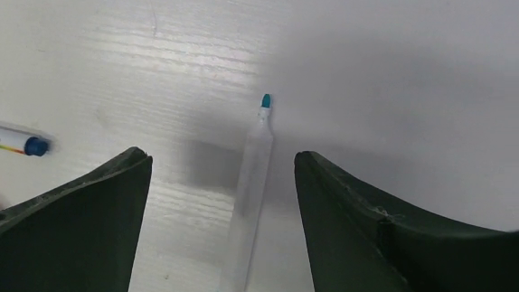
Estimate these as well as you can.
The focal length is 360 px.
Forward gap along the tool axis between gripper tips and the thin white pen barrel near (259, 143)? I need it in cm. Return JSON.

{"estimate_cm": 2.1}

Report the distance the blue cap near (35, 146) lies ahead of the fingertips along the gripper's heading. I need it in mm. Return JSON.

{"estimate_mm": 25}

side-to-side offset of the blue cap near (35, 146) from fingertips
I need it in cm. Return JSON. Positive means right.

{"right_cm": -10.0}

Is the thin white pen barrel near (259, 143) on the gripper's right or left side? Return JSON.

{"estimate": "right"}

